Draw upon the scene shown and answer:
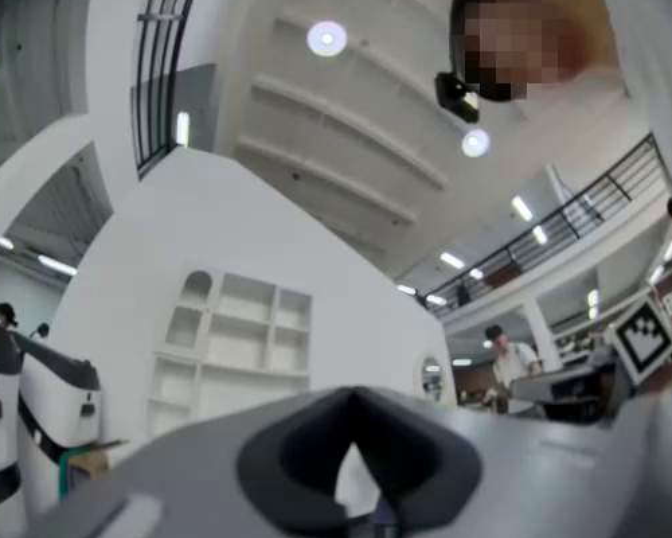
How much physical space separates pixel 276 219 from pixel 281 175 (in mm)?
3646

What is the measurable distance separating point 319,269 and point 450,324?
4264 millimetres

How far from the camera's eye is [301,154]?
15.868 ft

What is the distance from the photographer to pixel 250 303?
5.022ft

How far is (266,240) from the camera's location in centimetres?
192.7

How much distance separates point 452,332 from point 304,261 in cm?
436.2

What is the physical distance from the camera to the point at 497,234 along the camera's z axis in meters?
5.388

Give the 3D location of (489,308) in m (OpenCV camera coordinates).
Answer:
(3.388, 0.828, 3.694)

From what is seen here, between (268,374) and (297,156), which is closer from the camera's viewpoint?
(268,374)

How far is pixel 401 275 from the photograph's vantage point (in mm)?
7109

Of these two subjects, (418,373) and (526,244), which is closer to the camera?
(418,373)

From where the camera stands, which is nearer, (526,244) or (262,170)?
(526,244)

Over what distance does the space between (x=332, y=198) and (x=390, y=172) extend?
1.757 metres

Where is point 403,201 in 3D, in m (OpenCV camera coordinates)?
(2.028, -2.088, 5.808)

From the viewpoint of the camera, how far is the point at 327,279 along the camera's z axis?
2.026 meters

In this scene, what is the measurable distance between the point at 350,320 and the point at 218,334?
1134 mm

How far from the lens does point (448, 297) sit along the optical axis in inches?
225.12

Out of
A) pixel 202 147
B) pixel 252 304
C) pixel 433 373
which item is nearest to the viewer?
pixel 252 304

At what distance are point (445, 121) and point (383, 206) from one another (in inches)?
109.11

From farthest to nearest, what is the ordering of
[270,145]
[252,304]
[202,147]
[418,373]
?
[270,145], [202,147], [418,373], [252,304]

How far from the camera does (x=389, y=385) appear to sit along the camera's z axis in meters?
1.670

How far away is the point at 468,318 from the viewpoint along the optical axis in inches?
164.53

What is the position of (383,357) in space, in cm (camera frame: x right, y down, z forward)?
(46.2, 85.9, 181.9)
